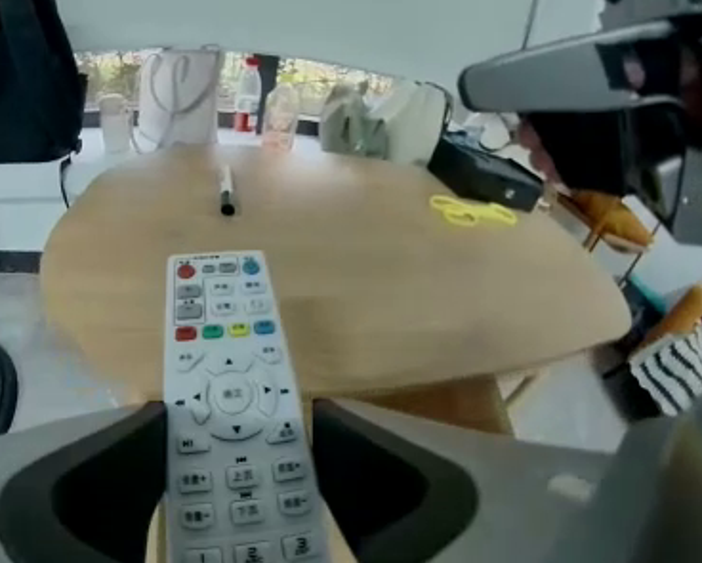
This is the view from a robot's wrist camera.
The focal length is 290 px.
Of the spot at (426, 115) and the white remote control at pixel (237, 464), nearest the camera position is the white remote control at pixel (237, 464).
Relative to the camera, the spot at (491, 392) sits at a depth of 13 inches.
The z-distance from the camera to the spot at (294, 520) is 3 inches.
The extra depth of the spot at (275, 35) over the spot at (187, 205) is 11 inches.
